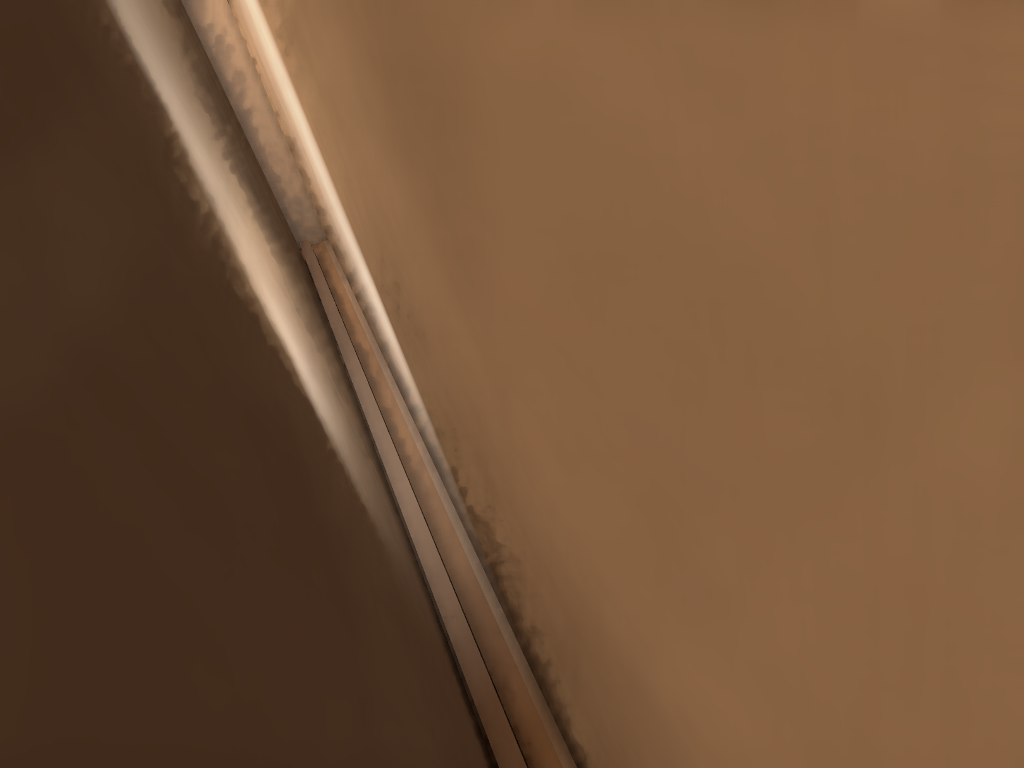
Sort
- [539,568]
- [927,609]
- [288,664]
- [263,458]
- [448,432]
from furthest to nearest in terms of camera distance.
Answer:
1. [448,432]
2. [263,458]
3. [539,568]
4. [288,664]
5. [927,609]

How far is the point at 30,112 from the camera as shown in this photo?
28.6 cm

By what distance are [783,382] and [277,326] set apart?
894mm

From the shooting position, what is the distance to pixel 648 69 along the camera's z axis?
0.078m

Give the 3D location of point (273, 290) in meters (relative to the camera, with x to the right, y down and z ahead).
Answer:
(-0.490, -0.192, 0.992)

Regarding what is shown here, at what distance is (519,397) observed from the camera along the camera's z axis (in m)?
0.240

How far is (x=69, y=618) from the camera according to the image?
0.159m

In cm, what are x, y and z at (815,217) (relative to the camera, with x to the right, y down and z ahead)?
(3.9, -2.2, 6.2)

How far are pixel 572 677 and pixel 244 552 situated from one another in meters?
0.369

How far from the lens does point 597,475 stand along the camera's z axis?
0.591 feet

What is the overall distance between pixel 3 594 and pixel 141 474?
4.06 inches

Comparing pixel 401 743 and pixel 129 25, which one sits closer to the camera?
pixel 401 743

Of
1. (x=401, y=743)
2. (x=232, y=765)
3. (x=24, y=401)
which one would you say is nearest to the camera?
(x=24, y=401)

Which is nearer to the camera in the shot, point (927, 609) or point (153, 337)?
point (927, 609)

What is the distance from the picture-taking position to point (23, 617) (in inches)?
5.66

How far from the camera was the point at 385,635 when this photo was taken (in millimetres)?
621

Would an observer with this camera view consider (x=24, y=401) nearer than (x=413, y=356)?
Yes

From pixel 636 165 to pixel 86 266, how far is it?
321 millimetres

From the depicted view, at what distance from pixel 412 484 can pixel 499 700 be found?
788mm

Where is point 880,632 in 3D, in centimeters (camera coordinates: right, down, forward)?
(6.2, 4.2, 8.1)

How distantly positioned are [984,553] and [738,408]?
3.9cm

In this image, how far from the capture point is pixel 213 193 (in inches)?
31.02

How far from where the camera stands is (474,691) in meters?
1.212
